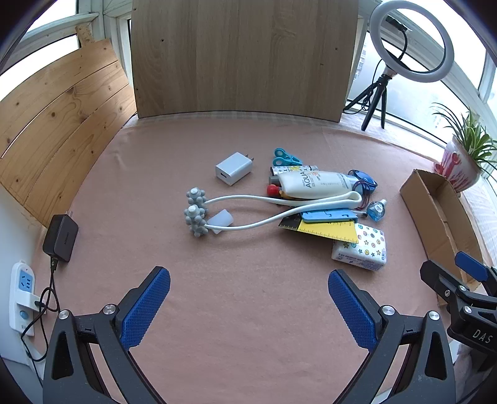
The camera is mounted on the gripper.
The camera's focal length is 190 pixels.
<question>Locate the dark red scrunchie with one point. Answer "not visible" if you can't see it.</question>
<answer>not visible</answer>
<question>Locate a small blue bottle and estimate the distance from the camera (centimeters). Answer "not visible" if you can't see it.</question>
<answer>(376, 210), 24.9 centimetres</answer>
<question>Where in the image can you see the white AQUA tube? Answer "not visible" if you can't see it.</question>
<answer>(314, 184)</answer>
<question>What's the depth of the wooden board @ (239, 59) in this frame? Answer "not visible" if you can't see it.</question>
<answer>Roughly 33.2 centimetres.</answer>
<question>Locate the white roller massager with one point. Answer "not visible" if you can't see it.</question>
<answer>(199, 214)</answer>
